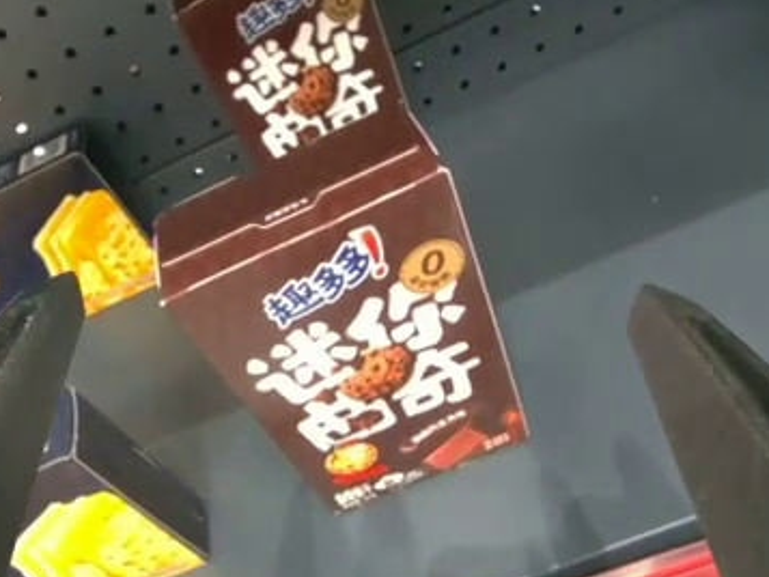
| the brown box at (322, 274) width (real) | 9 centimeters. |
